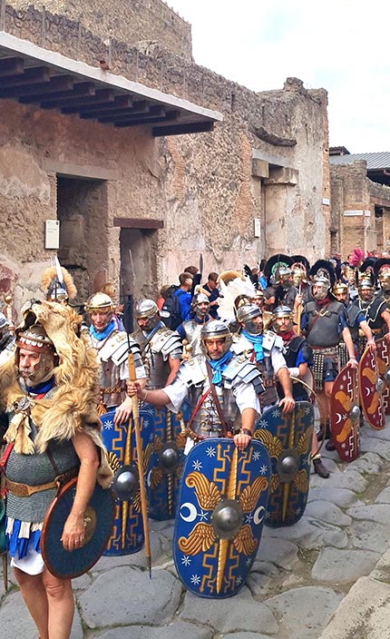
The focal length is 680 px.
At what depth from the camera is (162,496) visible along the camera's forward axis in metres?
4.60

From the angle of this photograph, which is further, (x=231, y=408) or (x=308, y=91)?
(x=308, y=91)

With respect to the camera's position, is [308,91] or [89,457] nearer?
[89,457]

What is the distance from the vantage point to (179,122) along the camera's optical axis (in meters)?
9.83

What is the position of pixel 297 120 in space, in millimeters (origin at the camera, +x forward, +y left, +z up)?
(15184, -2328, 4500)

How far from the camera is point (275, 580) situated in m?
3.97

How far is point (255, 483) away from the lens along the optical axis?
144 inches

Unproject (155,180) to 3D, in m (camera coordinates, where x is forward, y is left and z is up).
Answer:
(10.63, 0.62, 2.20)

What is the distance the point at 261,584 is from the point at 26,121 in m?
6.27

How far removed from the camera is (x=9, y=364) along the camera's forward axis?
10.0ft

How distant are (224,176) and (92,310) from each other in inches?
320

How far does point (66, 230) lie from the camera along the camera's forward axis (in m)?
9.94

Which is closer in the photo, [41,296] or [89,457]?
[89,457]

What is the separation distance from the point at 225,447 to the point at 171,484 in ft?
3.88

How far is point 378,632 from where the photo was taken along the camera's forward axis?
326 centimetres

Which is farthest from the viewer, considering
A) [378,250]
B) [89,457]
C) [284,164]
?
[378,250]

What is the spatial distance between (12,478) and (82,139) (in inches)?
274

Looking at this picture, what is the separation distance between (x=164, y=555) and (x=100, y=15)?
1646 centimetres

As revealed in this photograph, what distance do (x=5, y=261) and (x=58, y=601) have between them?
565 cm

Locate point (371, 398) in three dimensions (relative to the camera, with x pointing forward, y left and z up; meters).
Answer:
(6.36, -1.63, -0.73)

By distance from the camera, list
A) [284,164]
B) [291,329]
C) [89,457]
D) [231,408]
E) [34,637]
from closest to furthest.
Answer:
[89,457] → [34,637] → [231,408] → [291,329] → [284,164]

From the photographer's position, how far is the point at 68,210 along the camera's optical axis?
9.91m

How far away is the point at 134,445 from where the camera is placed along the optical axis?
413cm
